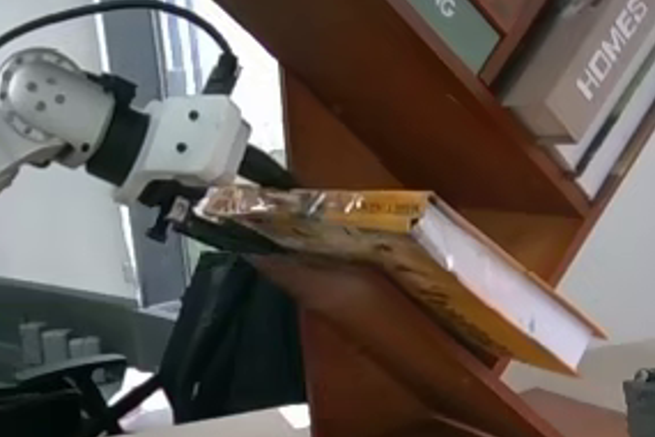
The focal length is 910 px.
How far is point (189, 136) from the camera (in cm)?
47.2
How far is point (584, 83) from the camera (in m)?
0.443
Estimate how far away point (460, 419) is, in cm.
60.9
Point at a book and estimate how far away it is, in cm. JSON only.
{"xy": [410, 254], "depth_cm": 40.2}
